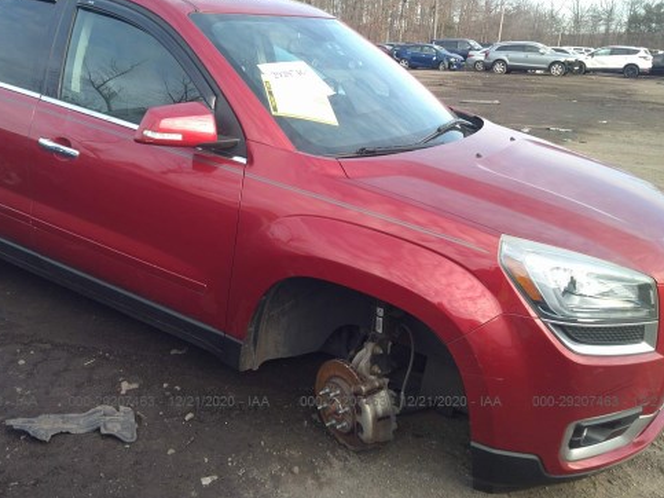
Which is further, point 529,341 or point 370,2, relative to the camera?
point 370,2

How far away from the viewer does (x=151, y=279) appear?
301 centimetres

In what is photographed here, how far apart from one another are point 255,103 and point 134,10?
81cm

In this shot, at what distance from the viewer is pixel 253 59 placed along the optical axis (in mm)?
2930

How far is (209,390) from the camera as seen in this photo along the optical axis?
3288 millimetres

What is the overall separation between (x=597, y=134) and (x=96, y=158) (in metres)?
12.8

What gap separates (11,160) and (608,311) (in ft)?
9.26

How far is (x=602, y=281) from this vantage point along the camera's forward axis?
230 cm

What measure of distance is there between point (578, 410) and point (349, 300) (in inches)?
38.6

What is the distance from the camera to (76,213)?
315 centimetres

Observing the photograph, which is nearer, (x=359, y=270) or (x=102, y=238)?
(x=359, y=270)

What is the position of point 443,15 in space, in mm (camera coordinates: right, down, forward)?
(11259, -23663, 67795)

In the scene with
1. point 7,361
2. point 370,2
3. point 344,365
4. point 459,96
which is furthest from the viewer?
point 370,2

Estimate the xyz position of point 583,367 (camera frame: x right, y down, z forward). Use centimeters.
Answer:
(83, 39, 226)

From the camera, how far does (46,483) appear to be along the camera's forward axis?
256cm

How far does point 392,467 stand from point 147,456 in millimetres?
1035

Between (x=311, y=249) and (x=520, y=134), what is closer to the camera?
(x=311, y=249)

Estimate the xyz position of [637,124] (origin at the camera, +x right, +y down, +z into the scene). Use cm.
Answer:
(717, -294, 1608)

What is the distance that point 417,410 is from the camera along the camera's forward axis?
2991mm

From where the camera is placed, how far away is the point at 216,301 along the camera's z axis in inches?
112

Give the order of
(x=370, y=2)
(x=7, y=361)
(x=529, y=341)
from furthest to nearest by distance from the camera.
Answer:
(x=370, y=2)
(x=7, y=361)
(x=529, y=341)

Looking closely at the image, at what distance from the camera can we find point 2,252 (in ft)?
11.9

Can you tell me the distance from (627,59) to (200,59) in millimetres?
41387
